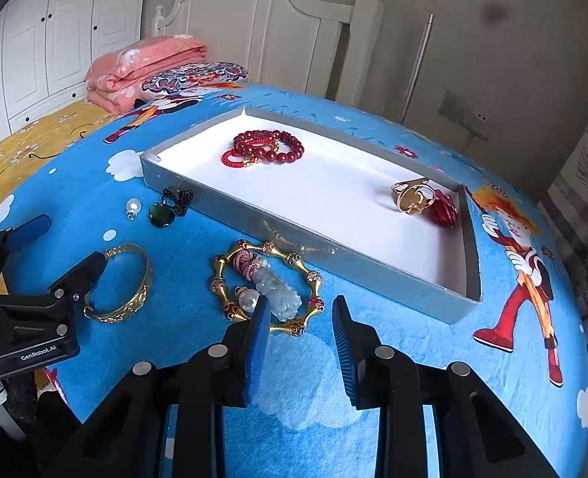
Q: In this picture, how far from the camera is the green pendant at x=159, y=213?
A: I'd say 18.5 cm.
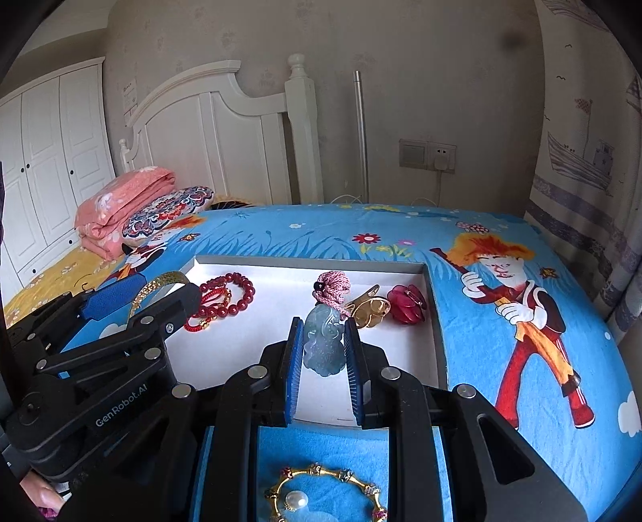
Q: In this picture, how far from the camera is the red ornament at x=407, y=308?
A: I'd say 20.5 cm.
